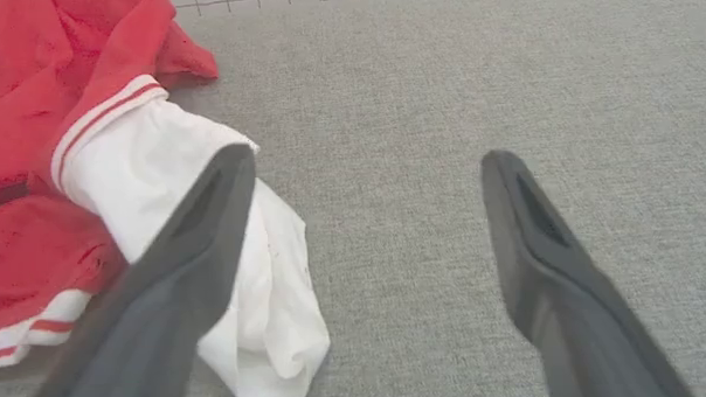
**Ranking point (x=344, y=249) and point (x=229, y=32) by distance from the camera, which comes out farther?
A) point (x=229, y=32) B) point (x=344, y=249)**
A)

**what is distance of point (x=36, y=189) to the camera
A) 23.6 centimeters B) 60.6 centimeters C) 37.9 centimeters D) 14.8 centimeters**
A)

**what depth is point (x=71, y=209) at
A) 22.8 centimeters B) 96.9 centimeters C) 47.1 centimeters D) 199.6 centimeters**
A)

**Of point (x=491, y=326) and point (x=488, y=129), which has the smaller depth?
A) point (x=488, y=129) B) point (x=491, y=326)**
B)

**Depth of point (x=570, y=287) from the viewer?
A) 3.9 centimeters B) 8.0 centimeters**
B)

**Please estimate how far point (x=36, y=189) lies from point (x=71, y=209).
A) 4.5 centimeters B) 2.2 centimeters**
B)

